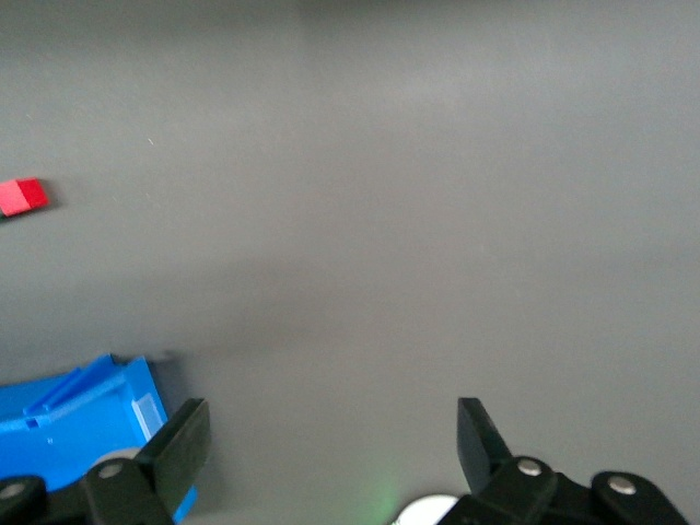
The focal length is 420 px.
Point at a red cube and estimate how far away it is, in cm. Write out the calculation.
Pixel: (23, 196)
Opposite edges: (17, 179), (26, 211)
Apparent size = sqrt((26 - 17)^2 + (211 - 179)^2) = 33 px
Actual size ≈ 3.9 cm
Depth = focal length * actual size / apparent size = 420 * 3.9 / 33 = 49.6 cm
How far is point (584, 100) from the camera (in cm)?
52.8
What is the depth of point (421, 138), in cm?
53.9
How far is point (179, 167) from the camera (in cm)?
54.4
